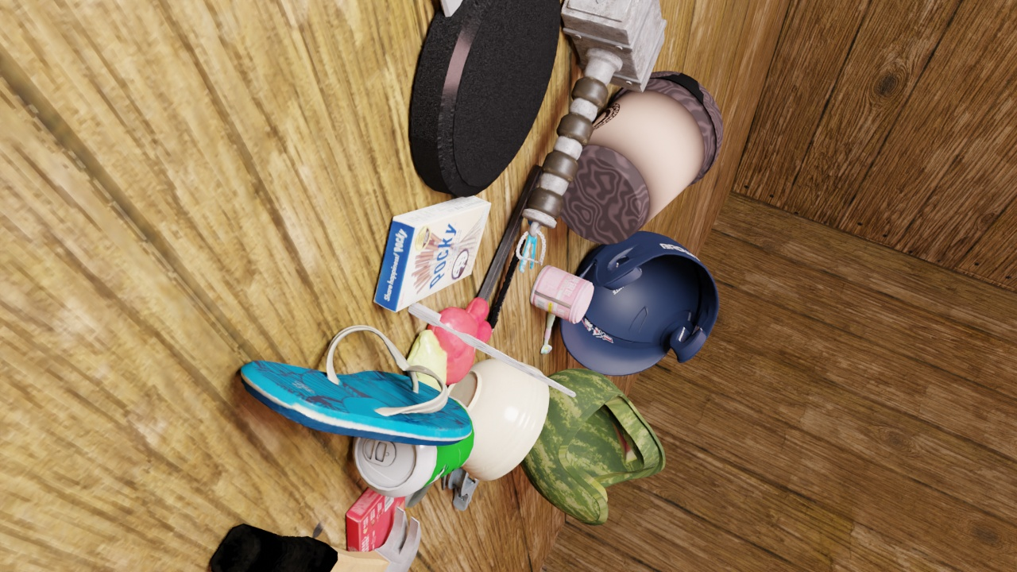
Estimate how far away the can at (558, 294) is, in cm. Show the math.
Opposite edges: (534, 282), (589, 306)
Actual size parallel to the image plane ≈ 8.9 cm
Size in pixels = √((589 − 534)² + (306 − 282)²) = 60 px
Focal length ≈ 730 px
Depth = focal length × actual size / size in pixels = 730 × 8.9 / 60 = 108.3 cm
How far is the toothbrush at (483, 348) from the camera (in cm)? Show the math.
Opposite edges: (409, 306), (576, 395)
Actual size parallel to the image plane ≈ 18.0 cm
Size in pixels = √((576 − 409)² + (395 − 306)²) = 189 px
Depth = focal length × actual size / size in pixels = 730 × 18.0 / 189 = 69.5 cm
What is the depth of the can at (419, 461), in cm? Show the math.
Opposite edges: (354, 464), (474, 443)
Actual size parallel to the image plane ≈ 12.6 cm
Size in pixels = √((474 − 354)² + (464 − 443)²) = 122 px
Depth = focal length × actual size / size in pixels = 730 × 12.6 / 122 = 75.4 cm
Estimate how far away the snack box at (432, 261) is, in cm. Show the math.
Opposite edges: (375, 302), (490, 204)
Actual size parallel to the image plane ≈ 14.2 cm
Size in pixels = √((490 − 375)² + (302 − 204)²) = 151 px
Depth = focal length × actual size / size in pixels = 730 × 14.2 / 151 = 68.6 cm
